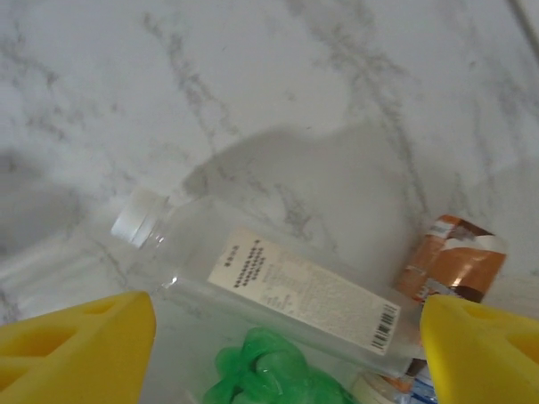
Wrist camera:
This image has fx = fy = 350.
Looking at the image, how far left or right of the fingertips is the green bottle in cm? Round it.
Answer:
left 1 centimeter
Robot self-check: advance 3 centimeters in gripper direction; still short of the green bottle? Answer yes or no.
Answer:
yes
